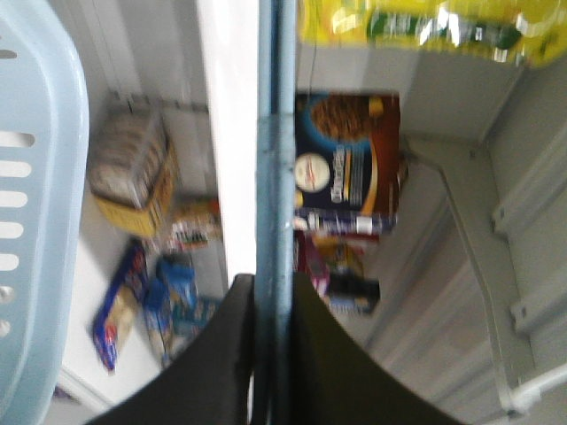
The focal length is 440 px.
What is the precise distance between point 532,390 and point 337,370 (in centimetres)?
45.5

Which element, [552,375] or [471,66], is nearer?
[552,375]

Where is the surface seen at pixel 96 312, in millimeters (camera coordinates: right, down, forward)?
(-303, 204, 761)

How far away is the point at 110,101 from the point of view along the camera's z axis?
69.9cm

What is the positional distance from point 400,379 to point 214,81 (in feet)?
3.088

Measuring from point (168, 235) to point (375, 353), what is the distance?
666mm

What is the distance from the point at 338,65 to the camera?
0.605 m

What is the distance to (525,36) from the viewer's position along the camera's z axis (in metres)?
0.270

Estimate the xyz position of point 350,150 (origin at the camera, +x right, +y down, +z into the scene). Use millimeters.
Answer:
(85, -49, 485)

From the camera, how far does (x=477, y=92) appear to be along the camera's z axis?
60.4cm

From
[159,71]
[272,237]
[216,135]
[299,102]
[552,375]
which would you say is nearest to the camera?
[272,237]

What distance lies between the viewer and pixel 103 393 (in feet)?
2.823

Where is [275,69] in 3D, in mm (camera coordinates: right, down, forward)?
(1, -28, 99)

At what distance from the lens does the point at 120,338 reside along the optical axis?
0.806m

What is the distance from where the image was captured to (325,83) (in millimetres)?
634

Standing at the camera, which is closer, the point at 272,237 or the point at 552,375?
the point at 272,237

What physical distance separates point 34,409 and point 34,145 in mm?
140

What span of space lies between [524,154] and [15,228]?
0.537 m

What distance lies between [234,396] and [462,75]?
0.610 metres

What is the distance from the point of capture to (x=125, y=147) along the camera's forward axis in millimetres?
647

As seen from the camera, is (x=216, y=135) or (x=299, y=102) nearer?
(x=216, y=135)

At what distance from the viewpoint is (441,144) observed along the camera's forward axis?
673 millimetres

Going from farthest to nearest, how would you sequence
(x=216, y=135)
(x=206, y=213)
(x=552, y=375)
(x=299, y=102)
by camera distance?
1. (x=206, y=213)
2. (x=299, y=102)
3. (x=552, y=375)
4. (x=216, y=135)
